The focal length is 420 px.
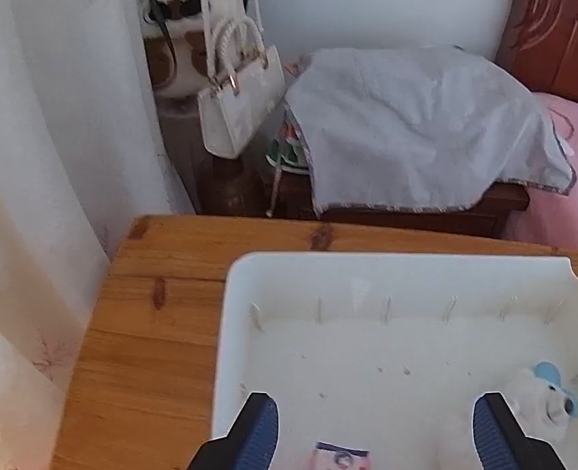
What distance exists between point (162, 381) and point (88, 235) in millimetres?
172

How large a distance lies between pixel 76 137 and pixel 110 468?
29.7cm

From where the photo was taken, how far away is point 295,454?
0.276 metres

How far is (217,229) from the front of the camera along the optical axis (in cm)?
42.7

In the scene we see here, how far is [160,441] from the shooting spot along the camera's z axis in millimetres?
283

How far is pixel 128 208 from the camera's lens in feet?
1.542

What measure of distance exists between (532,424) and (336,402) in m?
0.152

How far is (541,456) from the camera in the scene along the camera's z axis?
6.7 cm

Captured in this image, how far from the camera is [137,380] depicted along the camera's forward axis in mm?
316

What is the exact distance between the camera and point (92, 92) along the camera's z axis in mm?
385

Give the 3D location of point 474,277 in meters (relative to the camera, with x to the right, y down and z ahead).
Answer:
(0.145, 0.032, 0.306)

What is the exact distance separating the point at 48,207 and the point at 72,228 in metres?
0.038

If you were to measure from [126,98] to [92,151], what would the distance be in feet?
0.247

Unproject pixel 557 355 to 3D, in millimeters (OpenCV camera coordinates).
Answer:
(232, 101, 300)

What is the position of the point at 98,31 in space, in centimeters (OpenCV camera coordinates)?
(-20.1, -20.9, 36.3)

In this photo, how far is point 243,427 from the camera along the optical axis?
0.092 metres

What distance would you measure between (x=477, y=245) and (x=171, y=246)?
0.327 meters

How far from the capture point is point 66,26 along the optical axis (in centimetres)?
32.1
